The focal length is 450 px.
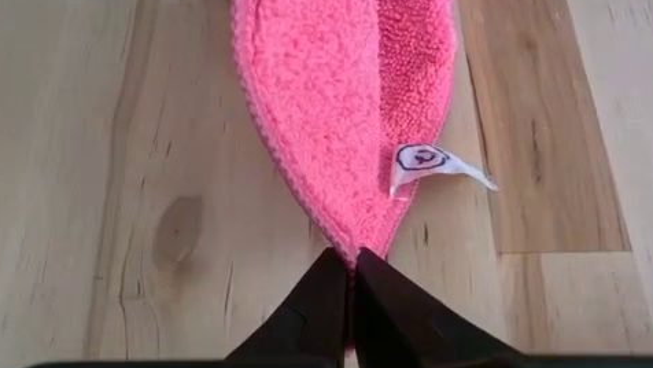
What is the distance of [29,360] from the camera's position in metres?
0.140

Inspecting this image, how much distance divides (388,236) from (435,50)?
71 millimetres

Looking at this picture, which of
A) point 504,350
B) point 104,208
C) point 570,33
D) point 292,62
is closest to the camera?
point 504,350

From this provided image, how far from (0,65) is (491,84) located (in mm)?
207

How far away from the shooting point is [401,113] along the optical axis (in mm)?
159

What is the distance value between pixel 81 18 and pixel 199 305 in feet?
0.470

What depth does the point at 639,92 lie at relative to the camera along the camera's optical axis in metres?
0.169

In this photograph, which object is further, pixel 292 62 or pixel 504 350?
pixel 292 62

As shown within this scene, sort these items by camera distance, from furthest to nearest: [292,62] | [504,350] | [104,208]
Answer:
[104,208] → [292,62] → [504,350]

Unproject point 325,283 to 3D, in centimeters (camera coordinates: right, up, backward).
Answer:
(0.0, -1.9, -8.3)

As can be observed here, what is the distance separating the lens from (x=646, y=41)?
0.177 metres

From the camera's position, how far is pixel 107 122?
0.174 meters

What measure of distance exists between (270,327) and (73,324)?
0.371 ft

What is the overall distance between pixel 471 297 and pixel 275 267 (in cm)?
6.4

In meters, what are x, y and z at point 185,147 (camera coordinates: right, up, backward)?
(-0.054, 0.014, -0.168)

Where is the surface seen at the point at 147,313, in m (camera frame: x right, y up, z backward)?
(-0.060, -0.043, -0.145)

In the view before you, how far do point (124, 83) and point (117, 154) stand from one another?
33 mm

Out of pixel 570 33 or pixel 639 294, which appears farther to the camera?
pixel 570 33

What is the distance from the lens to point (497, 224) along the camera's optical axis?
0.152m

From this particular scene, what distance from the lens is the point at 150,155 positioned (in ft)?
0.550

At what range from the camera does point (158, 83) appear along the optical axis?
0.180 meters

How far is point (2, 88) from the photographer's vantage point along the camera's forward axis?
18.3 centimetres

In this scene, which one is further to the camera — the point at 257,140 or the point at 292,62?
the point at 257,140
